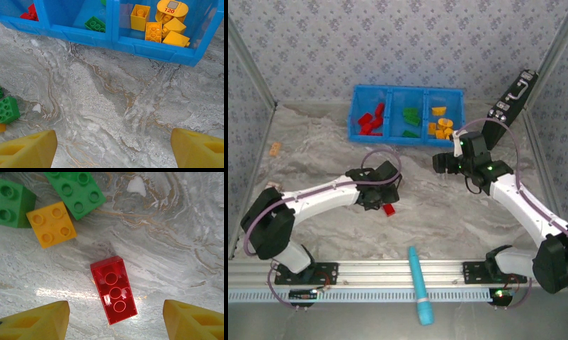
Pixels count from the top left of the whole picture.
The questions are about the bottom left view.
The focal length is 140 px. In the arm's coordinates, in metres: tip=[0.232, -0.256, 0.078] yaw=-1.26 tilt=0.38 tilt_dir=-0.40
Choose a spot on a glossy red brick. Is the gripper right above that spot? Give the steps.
Glossy red brick: at (113, 290)
Where the gripper would land: (104, 284)
Offset right in the picture ≈ 0.009 m
Offset up in the picture ≈ -0.007 m
Picture right, in the arm's axes = (cos(yaw), sin(yaw)) = (cos(-1.26), sin(-1.26)) = (0.306, -0.952)
Picture up, in the arm's axes = (-sin(yaw), cos(yaw)) = (0.952, 0.306)
Move = offset right × picture right + offset up × picture up = 0.009 × (0.306, -0.952) + (-0.007) × (0.952, 0.306) = (-0.004, -0.011) m
Goal = tip + move = (0.232, -0.256) + (-0.004, -0.011) = (0.228, -0.267) m
Length of the move = √((-0.004)² + (-0.011)²) = 0.012 m
Lined up (within 0.02 m)? 0.012 < 0.02, so yes
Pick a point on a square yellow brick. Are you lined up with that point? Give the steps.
Square yellow brick: at (51, 224)
Where the gripper would land: (104, 284)
Offset right in the picture ≈ -0.044 m
Offset up in the picture ≈ 0.058 m
Picture right, in the arm's axes = (cos(yaw), sin(yaw)) = (cos(-1.26), sin(-1.26)) = (0.306, -0.952)
Picture up, in the arm's axes = (-sin(yaw), cos(yaw)) = (0.952, 0.306)
Move = offset right × picture right + offset up × picture up = -0.044 × (0.306, -0.952) + 0.058 × (0.952, 0.306) = (0.042, 0.060) m
Goal = tip + move = (0.232, -0.256) + (0.042, 0.060) = (0.274, -0.196) m
Length of the move = √(0.042² + 0.060²) = 0.073 m
Lined up (within 0.02 m)? 0.073 ≥ 0.02, so no
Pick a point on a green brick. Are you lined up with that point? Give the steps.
Green brick: at (78, 192)
Where the gripper would land: (104, 284)
Offset right in the picture ≈ -0.020 m
Offset up in the picture ≈ 0.084 m
Picture right, in the arm's axes = (cos(yaw), sin(yaw)) = (cos(-1.26), sin(-1.26)) = (0.306, -0.952)
Picture up, in the arm's axes = (-sin(yaw), cos(yaw)) = (0.952, 0.306)
Move = offset right × picture right + offset up × picture up = -0.020 × (0.306, -0.952) + 0.084 × (0.952, 0.306) = (0.074, 0.045) m
Goal = tip + move = (0.232, -0.256) + (0.074, 0.045) = (0.306, -0.211) m
Length of the move = √(0.074² + 0.045²) = 0.087 m
Lined up (within 0.02 m)? 0.087 ≥ 0.02, so no
